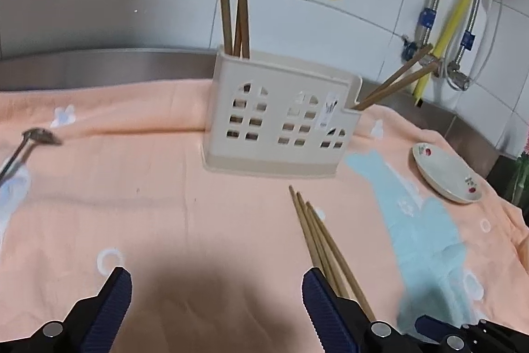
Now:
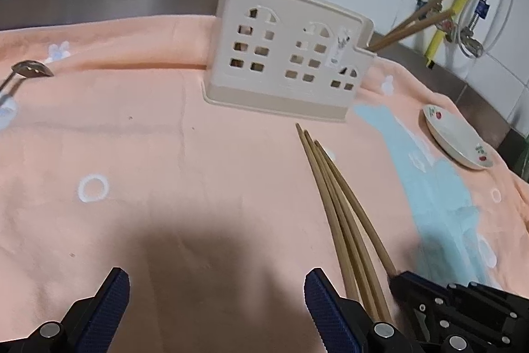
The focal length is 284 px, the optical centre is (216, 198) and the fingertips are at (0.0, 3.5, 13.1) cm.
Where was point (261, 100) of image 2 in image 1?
[256, 166]
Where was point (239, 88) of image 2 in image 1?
[236, 156]
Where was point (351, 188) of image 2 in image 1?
[339, 248]
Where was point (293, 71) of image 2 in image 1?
[285, 137]
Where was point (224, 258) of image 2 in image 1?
[227, 321]
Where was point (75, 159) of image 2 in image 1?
[91, 233]
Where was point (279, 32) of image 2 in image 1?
[271, 104]
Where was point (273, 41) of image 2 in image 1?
[265, 112]
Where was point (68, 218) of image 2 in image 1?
[90, 289]
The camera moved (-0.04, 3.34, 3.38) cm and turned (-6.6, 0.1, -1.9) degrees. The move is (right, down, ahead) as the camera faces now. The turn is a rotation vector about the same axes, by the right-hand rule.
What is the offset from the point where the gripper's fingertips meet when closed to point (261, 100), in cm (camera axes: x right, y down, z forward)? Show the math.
Same point in image 1: (256, 166)
Lens distortion: too large to triangulate
Estimated depth ≈ 30.8 cm
Right of the camera ≈ 5.1 cm
Down from the camera ≈ -11.1 cm
Offset = (right, down, depth) - fingertips = (5.1, -11.1, 30.8) - (0.0, 3.5, 13.1) = (5.1, -14.6, 17.7) cm
Between the fingers? no
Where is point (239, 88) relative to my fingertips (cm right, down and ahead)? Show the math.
Same point in image 1: (236, 156)
Lens distortion: too large to triangulate
Estimated depth ≈ 29.7 cm
Right of the camera ≈ 2.5 cm
Down from the camera ≈ -12.1 cm
Offset = (right, down, depth) - fingertips = (2.5, -12.1, 29.7) - (0.0, 3.5, 13.1) = (2.5, -15.6, 16.6) cm
Between the fingers? no
